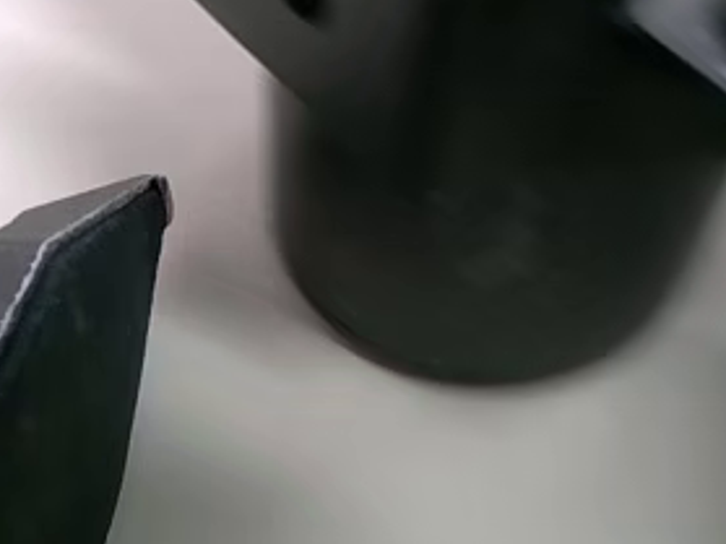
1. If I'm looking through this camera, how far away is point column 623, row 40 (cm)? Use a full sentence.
Seen from the camera, point column 623, row 40 lies at a depth of 6.6 cm.
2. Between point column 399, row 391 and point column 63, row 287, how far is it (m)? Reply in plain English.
Straight-line distance, point column 63, row 287 to point column 399, row 391: 0.039 m.
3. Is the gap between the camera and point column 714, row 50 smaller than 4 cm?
No
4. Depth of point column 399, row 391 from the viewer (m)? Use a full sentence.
Point column 399, row 391 is at a depth of 0.102 m.
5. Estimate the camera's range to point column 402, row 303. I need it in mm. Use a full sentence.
In this image, the depth of point column 402, row 303 is roughly 96 mm.
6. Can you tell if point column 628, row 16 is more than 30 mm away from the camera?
Yes
